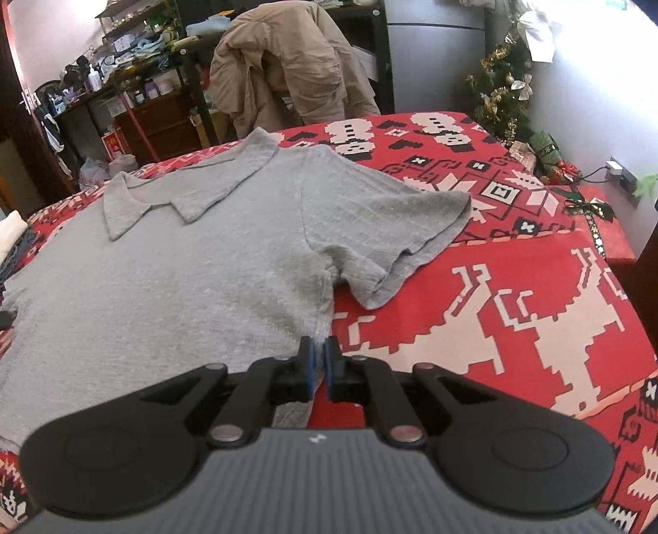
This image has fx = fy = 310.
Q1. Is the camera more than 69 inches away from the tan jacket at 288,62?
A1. no

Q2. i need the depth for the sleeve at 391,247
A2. 8.2 inches

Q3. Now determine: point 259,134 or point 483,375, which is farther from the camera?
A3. point 259,134

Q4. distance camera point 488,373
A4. 5.5 inches

